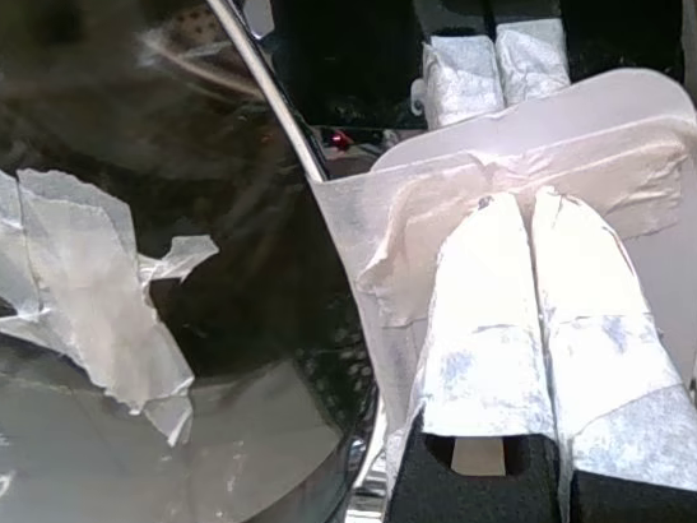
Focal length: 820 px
The spot at [428, 193] is how far from the camera? Tell me briefly.
The camera is separated from the spot at [428, 193] by 116 mm.
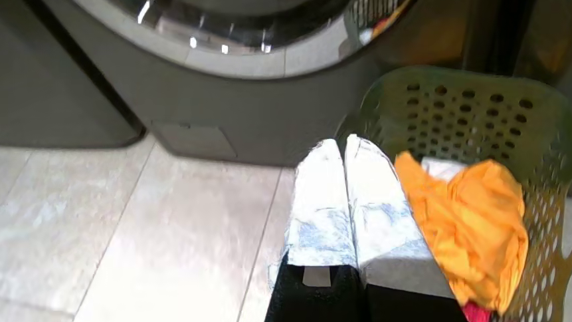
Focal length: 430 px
The spot at [266, 78] is how far from the camera? Tell me briefly.
The camera is separated from the spot at [266, 78] by 687 mm.
